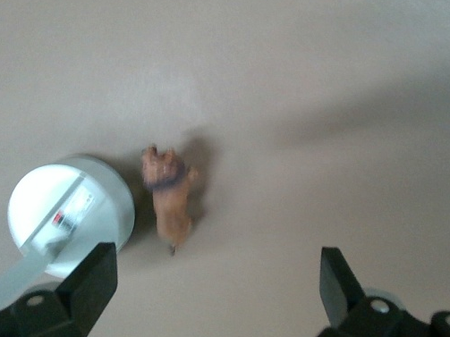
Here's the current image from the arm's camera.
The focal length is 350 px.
| alignment offset from the gripper's centerline to the lion statue near (170, 194) | left: 1.9 in, then up: 0.1 in |
| tool tip to the lion statue near (170, 194) along axis | 4.9 in |
